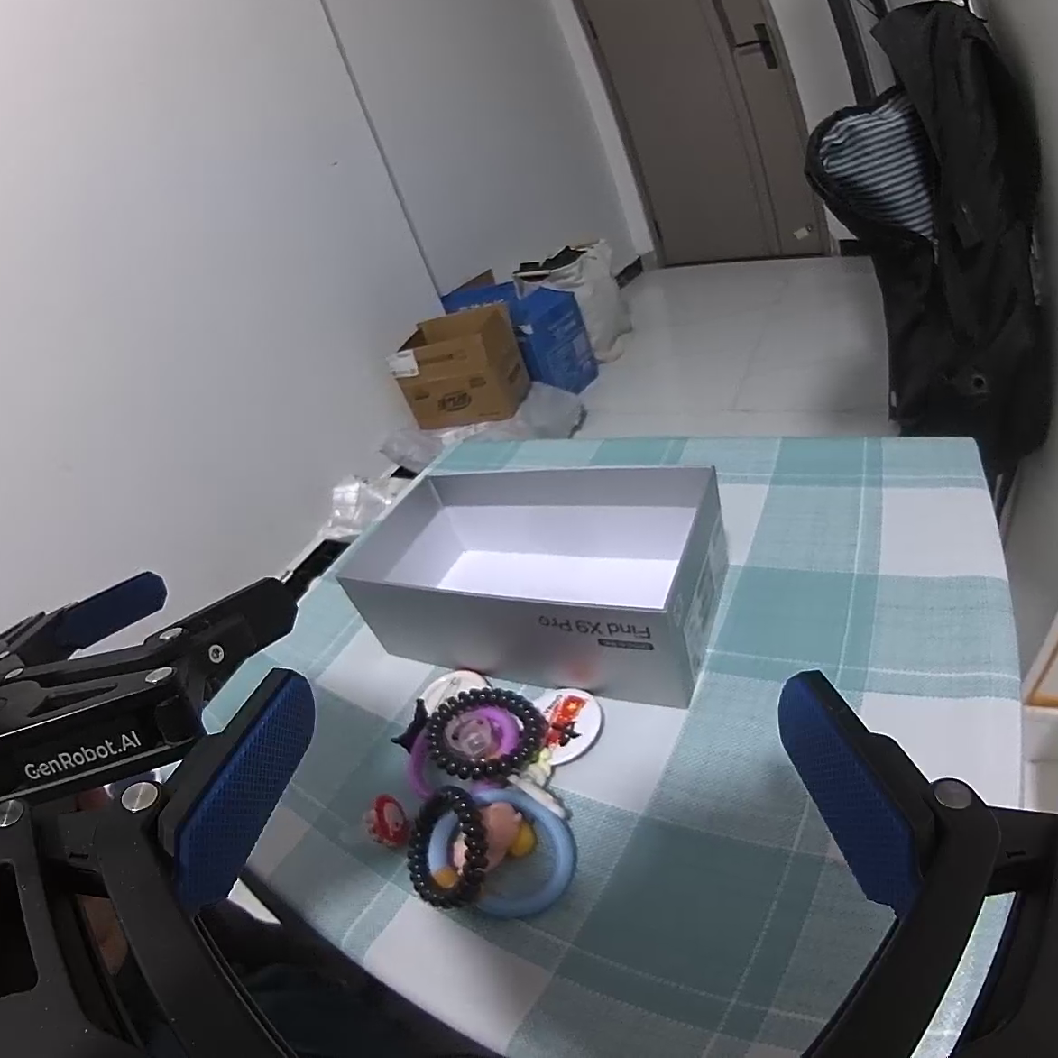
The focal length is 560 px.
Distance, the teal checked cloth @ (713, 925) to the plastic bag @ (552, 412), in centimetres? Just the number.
122.1

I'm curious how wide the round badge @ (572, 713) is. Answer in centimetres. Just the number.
2.4

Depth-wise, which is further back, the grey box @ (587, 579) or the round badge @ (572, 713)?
grey box

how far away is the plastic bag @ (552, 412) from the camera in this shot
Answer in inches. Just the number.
51.4

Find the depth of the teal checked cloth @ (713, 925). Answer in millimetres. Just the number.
144

